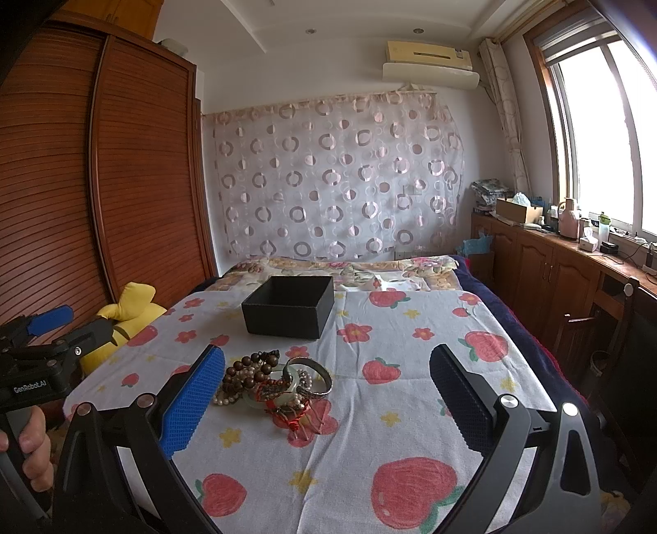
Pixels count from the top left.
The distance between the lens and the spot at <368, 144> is 190.7 cm.
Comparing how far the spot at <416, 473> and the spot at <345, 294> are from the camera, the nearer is the spot at <416, 473>.
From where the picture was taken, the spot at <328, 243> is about 224.3 cm away.
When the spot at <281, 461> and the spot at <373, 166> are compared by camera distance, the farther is the spot at <373, 166>.
